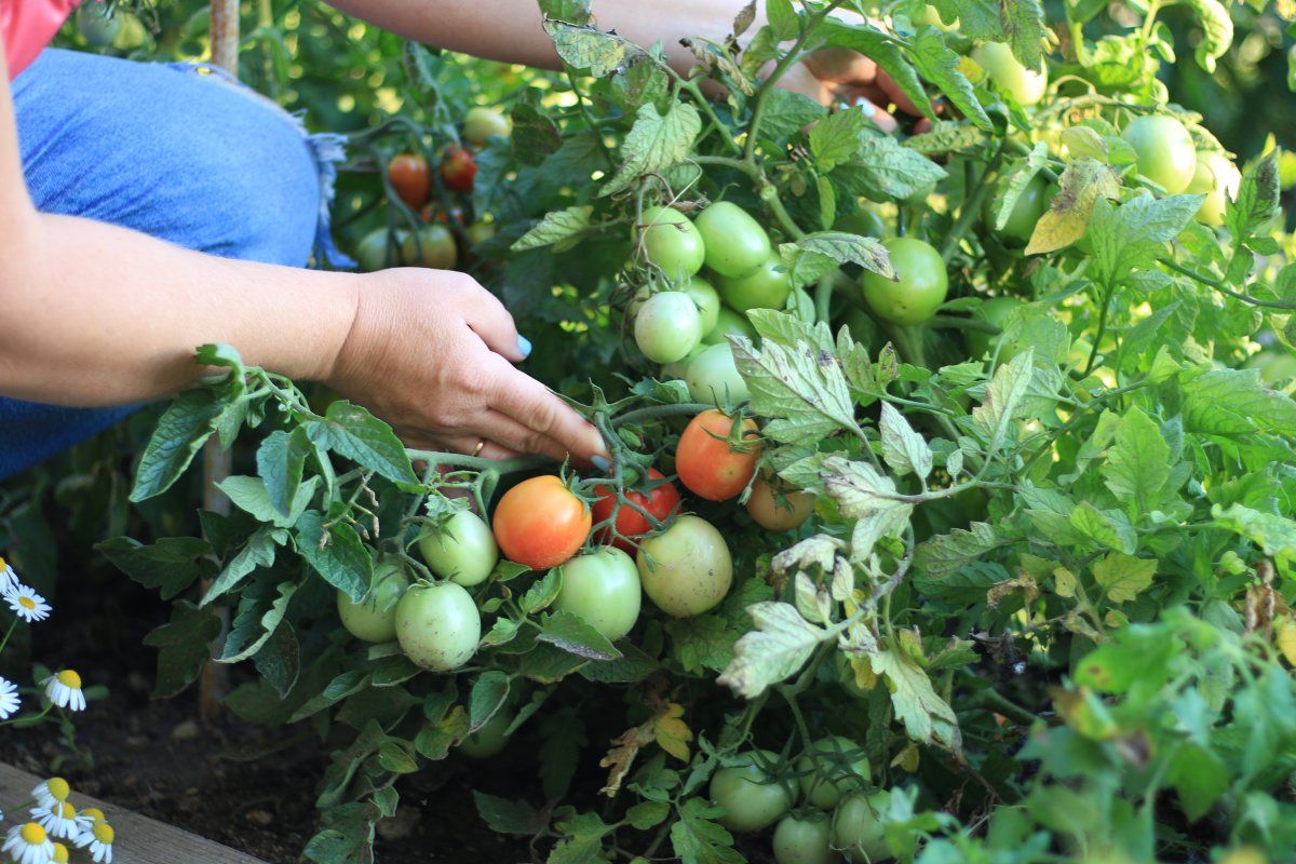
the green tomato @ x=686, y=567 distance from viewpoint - 109.9 centimetres
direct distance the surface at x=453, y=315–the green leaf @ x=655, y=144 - 16.5 centimetres
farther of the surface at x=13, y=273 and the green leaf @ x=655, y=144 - the green leaf @ x=655, y=144
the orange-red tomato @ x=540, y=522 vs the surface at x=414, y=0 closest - the orange-red tomato @ x=540, y=522
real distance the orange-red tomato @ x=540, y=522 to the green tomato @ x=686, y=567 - 9.7 centimetres
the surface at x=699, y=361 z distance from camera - 114.5 centimetres
